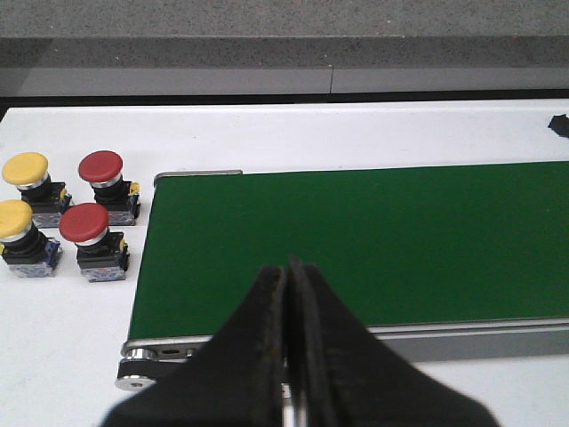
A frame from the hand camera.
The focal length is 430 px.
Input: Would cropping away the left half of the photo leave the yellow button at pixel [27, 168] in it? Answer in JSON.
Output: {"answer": "no"}
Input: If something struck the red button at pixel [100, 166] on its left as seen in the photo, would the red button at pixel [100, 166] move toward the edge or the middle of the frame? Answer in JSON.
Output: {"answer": "the middle"}
